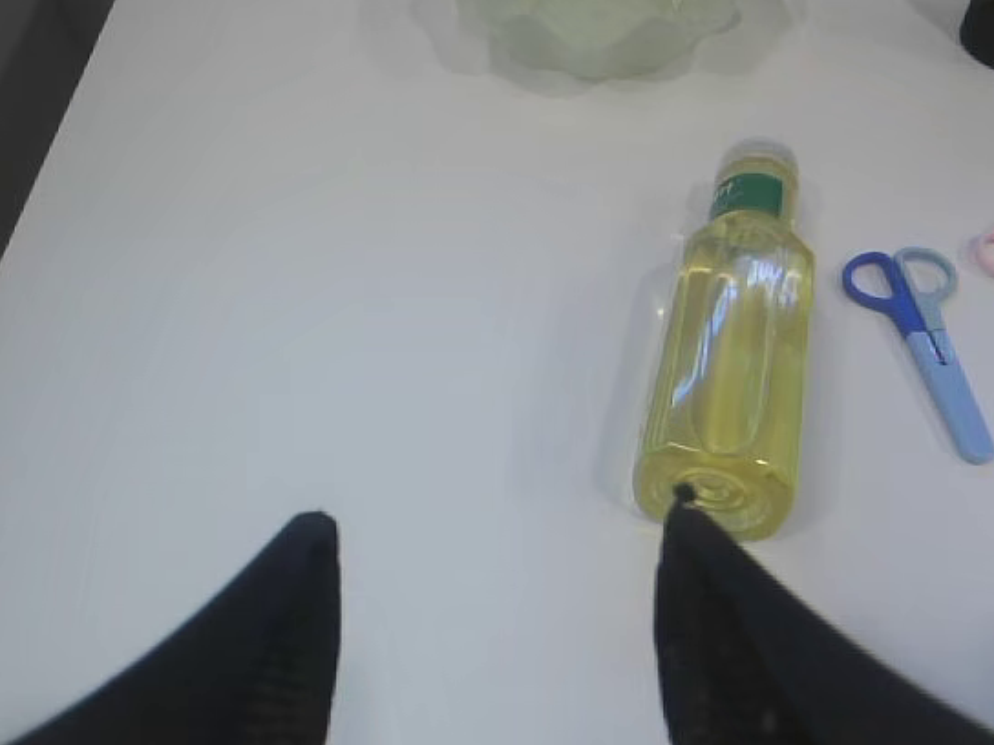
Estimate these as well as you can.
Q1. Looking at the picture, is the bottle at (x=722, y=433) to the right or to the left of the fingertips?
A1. Right

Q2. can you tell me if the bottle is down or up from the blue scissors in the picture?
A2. Down

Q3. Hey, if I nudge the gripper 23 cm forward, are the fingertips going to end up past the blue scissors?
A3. No

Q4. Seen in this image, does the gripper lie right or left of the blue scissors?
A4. Left

